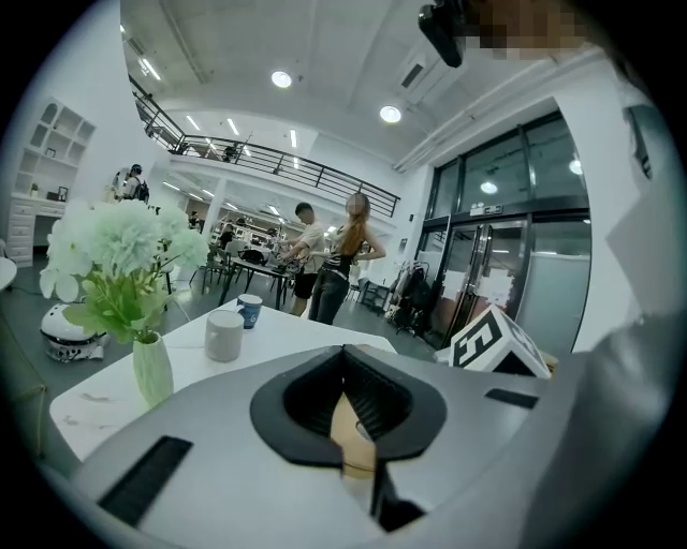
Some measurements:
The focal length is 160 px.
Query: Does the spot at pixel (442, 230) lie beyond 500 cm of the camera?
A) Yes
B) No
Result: B) No
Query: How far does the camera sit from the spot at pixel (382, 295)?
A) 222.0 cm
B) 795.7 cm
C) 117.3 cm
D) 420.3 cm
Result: D) 420.3 cm
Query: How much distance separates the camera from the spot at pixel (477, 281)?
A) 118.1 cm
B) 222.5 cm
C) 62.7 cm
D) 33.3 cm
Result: B) 222.5 cm
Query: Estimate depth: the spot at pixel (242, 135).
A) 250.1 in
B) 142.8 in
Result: B) 142.8 in
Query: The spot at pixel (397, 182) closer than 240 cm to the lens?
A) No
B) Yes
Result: A) No
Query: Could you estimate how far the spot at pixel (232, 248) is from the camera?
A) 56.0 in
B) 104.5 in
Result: B) 104.5 in
